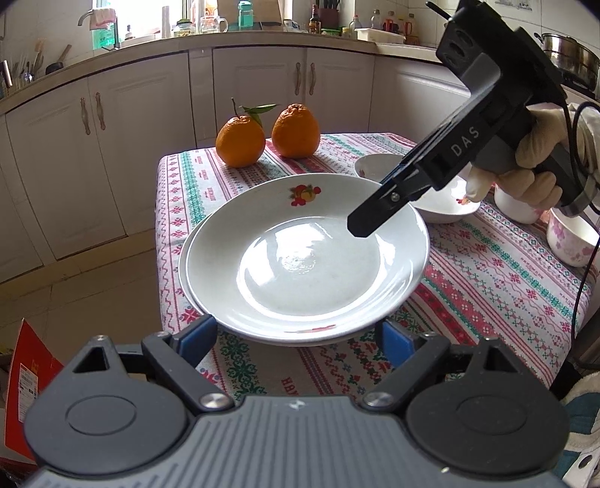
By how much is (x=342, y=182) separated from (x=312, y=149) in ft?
0.72

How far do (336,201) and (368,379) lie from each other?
0.16m

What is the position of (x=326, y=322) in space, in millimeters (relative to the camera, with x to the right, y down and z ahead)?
(18, 43, 169)

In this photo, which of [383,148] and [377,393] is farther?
[383,148]

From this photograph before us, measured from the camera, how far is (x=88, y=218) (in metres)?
0.89

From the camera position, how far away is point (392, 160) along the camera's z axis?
404mm

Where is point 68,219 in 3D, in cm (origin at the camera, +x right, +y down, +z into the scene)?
(-91.7, -13.0, 83.5)

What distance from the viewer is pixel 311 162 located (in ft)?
1.46

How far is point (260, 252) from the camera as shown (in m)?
0.22

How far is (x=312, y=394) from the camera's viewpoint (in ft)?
0.51

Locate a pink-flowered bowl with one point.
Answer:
(572, 242)

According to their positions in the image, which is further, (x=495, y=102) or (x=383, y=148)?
(x=383, y=148)

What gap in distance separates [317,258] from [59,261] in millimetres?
1249

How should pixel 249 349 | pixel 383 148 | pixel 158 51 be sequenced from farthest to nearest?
pixel 158 51, pixel 383 148, pixel 249 349

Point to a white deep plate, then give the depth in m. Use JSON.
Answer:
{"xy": [308, 259], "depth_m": 0.217}

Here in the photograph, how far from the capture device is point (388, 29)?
1123mm

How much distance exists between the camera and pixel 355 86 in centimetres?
111.4

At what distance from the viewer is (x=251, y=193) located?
24.5 cm

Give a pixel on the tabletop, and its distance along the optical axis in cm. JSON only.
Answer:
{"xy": [488, 285], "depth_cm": 22.9}

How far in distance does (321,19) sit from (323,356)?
1690 mm
